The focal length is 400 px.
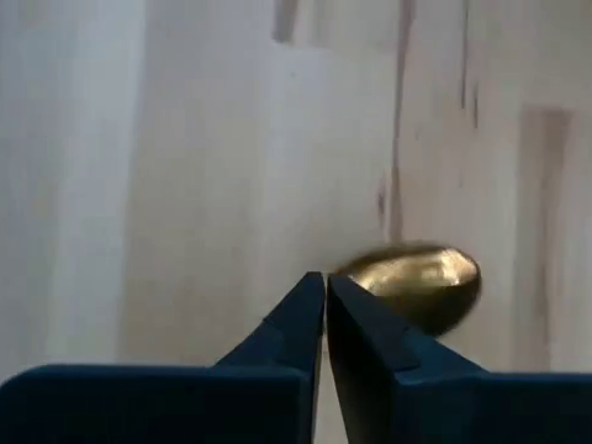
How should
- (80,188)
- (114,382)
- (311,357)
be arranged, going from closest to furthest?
(114,382)
(311,357)
(80,188)

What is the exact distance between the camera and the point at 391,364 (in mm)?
60

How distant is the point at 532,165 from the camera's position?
0.140m

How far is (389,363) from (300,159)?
3.43 inches

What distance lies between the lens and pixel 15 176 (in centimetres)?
13.0

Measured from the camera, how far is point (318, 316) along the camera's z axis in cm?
7.7

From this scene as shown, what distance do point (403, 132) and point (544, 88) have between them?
5.4 centimetres

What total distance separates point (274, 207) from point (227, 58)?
0.054 m

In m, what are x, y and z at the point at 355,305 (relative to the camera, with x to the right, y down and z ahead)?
(0.012, 0.017, 0.082)

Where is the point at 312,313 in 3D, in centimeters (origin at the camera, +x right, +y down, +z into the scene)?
(0.3, 1.8, 7.7)

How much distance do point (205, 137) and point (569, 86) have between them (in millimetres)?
129

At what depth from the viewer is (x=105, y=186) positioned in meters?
0.132

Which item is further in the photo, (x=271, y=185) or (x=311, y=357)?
(x=271, y=185)

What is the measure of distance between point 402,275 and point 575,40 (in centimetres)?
10.8

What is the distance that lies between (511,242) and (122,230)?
0.433 ft

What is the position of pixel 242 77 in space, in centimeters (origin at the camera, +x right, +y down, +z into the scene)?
(-1.8, -4.9, 13.6)

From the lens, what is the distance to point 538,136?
141 millimetres

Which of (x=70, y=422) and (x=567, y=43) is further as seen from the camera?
(x=567, y=43)

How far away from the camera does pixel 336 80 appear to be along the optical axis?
0.452 ft

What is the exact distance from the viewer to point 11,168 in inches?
5.12

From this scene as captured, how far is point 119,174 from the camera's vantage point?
0.433ft

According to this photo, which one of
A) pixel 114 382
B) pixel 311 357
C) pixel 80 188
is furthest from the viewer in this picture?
pixel 80 188

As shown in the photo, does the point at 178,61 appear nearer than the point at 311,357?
No
